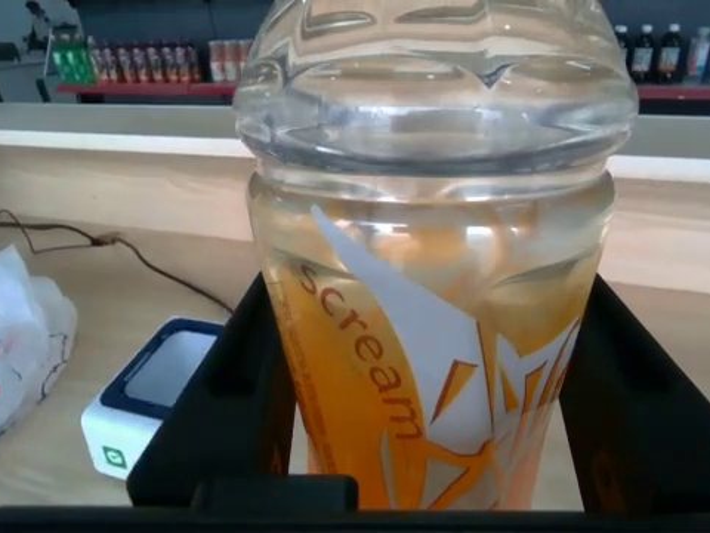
Checking: how far is pixel [145, 65] from pixel [90, 477] in millimeters? No need to be exact. Tell me briefly. -> Straight-line distance, pixel [145, 65] to pixel [90, 477]: 2030 millimeters.
Estimate the camera's range to pixel [136, 385]. Answer in millimeters. No need to be exact. Use a full sentence. -> The estimated depth of pixel [136, 385] from the camera is 315 millimeters.
From where this photo was taken, how far away is pixel [666, 46] in millimeters? No need to be exact. Tell me briefly. -> The camera is separated from pixel [666, 46] by 1384 millimeters.
Depth reading at pixel [113, 444] in millimeters? No need to be exact. Tell me briefly. -> Looking through the camera, pixel [113, 444] is about 298 millimeters away.
